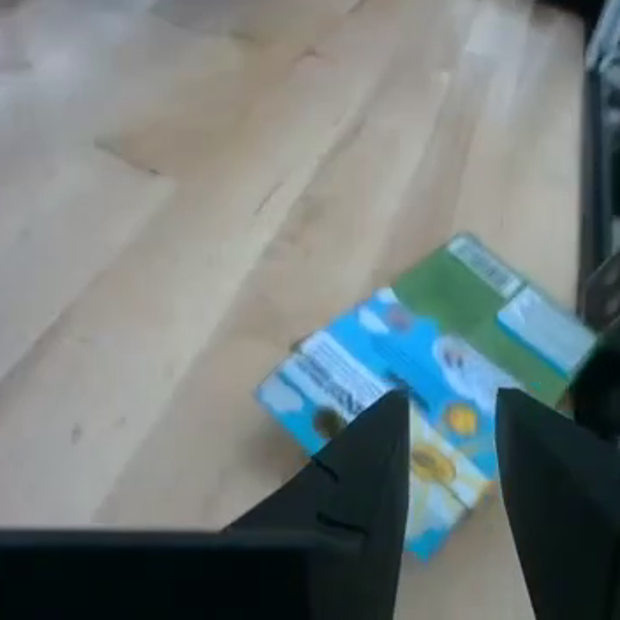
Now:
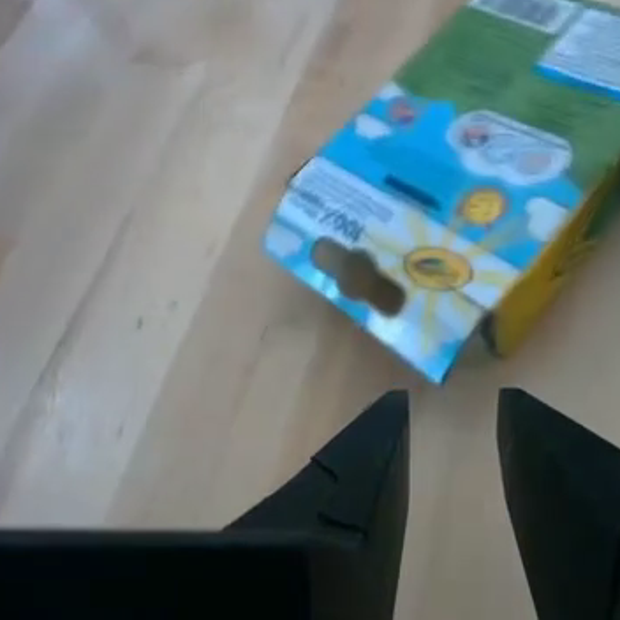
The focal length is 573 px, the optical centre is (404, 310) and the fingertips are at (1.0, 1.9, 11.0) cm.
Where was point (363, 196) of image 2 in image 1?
[365, 380]
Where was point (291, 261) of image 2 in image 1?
[288, 418]
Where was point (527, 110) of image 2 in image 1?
[491, 350]
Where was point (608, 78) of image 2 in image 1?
[542, 345]
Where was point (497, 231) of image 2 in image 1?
[472, 442]
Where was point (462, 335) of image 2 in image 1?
[447, 525]
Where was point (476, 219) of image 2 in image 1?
[457, 428]
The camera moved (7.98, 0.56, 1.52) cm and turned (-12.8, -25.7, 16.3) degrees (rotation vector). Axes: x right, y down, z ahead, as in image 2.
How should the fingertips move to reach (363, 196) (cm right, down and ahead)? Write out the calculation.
Match in image 1: (365, 380)
Lens distortion: small
Corrected for the turn = (365, 380) rotated by (12.8, 25.7, -16.3) degrees = (635, 221)
Disparity in x = 635 − 363 = 272 px
Pixels from centre = 635 − 404 = 231 px
Depth = (focal length × move right − pixels from centre × move ahead) ÷ disparity = (573 × 7.98 − 231 × 1.52) ÷ 272 = (4572.54 − 351.12) ÷ 272 = 4221.42 ÷ 272 = 15.5 cm
Right of the camera = (x − centre x) × depth ÷ focal length = (363 − 404) × 15.5 ÷ 573 = -1.1 cm
Down from the camera = (y − centre y) × depth ÷ focal length = (196 − 310) × 15.5 ÷ 573 = -3.1 cm
Offset = (right, down, depth) − fingertips = (-1.1, -3.1, 15.5) − (1.0, 1.9, 11.0) = (-2.1, -5.0, 4.5) cm
Between the fingers? no
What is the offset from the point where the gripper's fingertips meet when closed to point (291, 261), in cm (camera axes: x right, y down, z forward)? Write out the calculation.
Match in image 1: (288, 418)
Lens distortion: small
Corrected for the turn = (288, 418) rotated by (12.8, 25.7, -16.3) degrees = (564, 280)
Disparity in x = 564 − 291 = 273 px
Pixels from centre = 564 − 404 = 160 px
Depth = (focal length × move right − pixels from centre × move ahead) ÷ disparity = (573 × 7.98 − 160 × 1.52) ÷ 273 = (4572.54 − 243.2) ÷ 273 = 4329.34 ÷ 273 = 15.9 cm
Right of the camera = (x − centre x) × depth ÷ focal length = (291 − 404) × 15.9 ÷ 573 = -3.1 cm
Down from the camera = (y − centre y) × depth ÷ focal length = (261 − 310) × 15.9 ÷ 573 = -1.4 cm
Offset = (right, down, depth) − fingertips = (-3.1, -1.4, 15.9) − (1.0, 1.9, 11.0) = (-4.1, -3.3, 4.9) cm
Between the fingers? no
